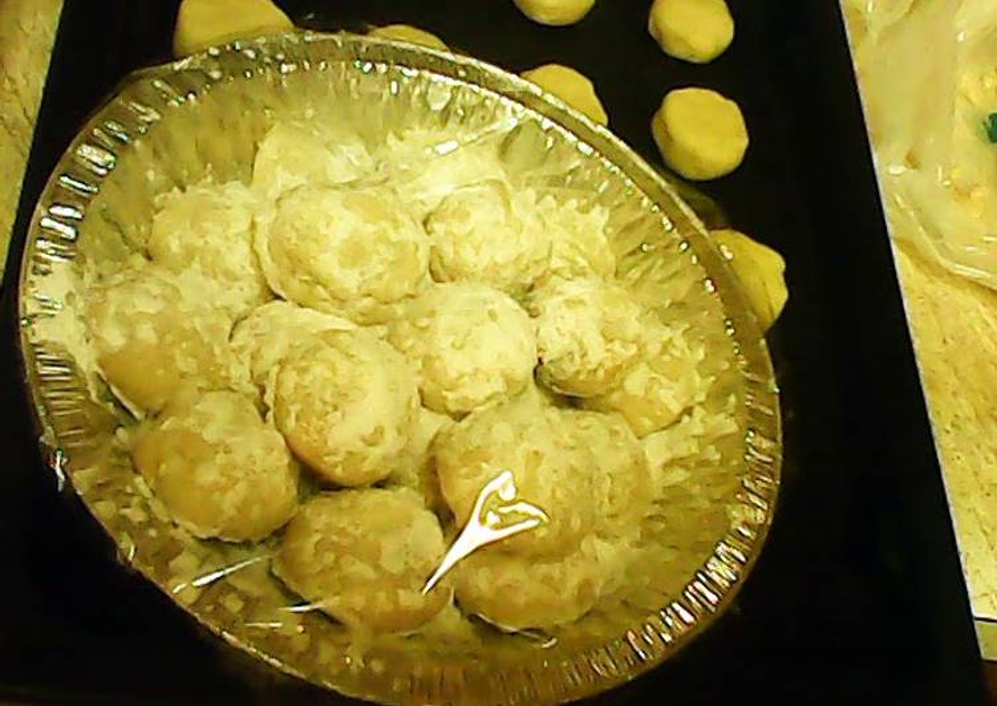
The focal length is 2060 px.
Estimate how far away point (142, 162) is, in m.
0.58
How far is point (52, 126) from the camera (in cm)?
64.4
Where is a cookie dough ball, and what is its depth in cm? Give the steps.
Position in the image: (344, 252)
Edges: (256, 234), (428, 271)
Apparent size = √((428 − 256)² + (271 − 234)²) = 176 px
True size ≈ 4.9 cm
Distance from the camera = focal length × true size / apparent size = 2060 × 4.9 / 176 = 57.4 cm
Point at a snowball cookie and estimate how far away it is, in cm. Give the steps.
Position in the image: (365, 559)
Edges: (284, 532), (449, 591)
Apparent size = √((449 − 284)² + (591 − 532)²) = 175 px
True size ≈ 4.5 cm
Distance from the camera = focal length × true size / apparent size = 2060 × 4.5 / 175 = 53.0 cm
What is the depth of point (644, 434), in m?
0.60
